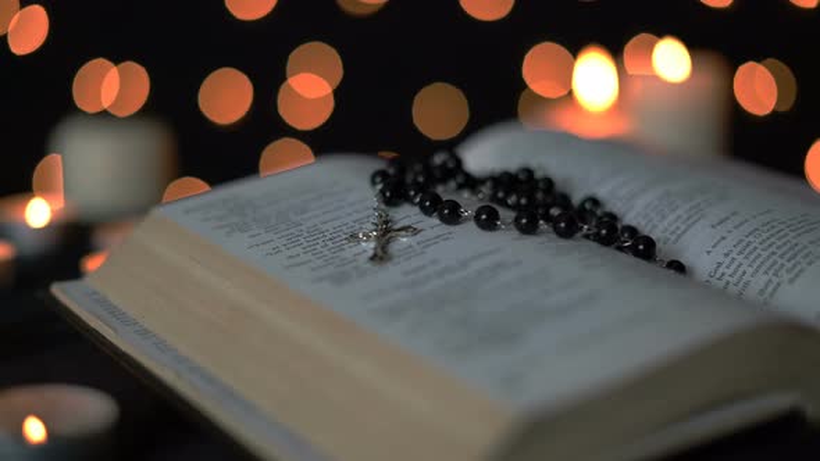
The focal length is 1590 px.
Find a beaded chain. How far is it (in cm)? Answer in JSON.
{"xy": [514, 199], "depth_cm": 49.5}
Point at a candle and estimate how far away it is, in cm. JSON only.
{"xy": [113, 164], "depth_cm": 72.2}
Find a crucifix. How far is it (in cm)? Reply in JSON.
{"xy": [382, 235], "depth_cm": 44.8}
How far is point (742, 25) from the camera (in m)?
0.80
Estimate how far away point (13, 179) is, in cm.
81.3
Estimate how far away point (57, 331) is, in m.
0.48
